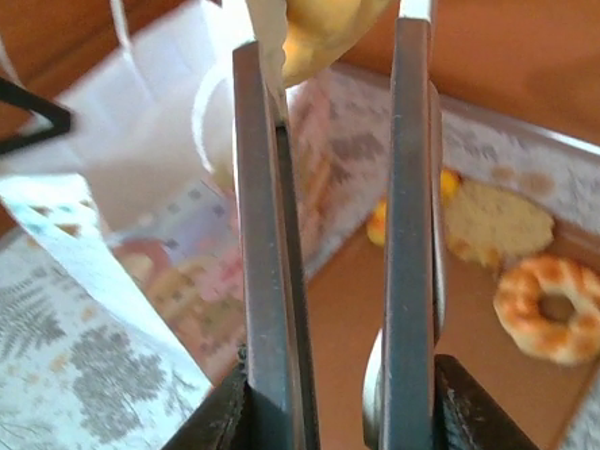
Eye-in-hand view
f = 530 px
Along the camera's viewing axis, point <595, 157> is 588 millimeters out.
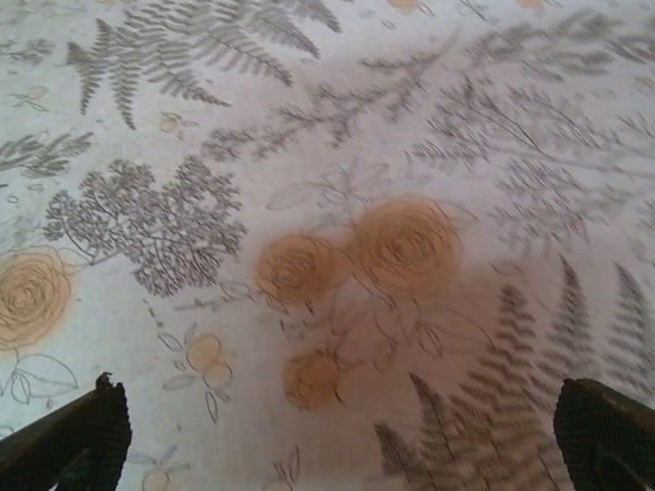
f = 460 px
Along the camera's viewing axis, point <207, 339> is 158 millimeters out.
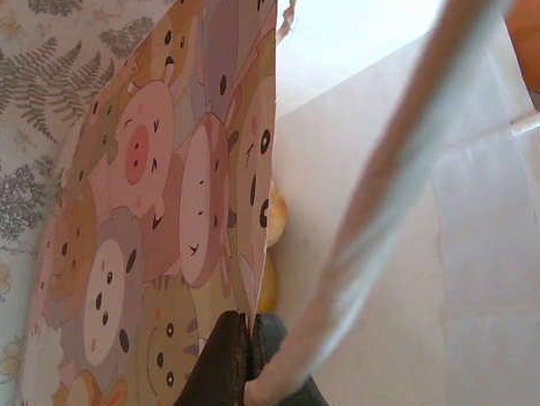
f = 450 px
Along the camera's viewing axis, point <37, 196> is 326 millimeters out.
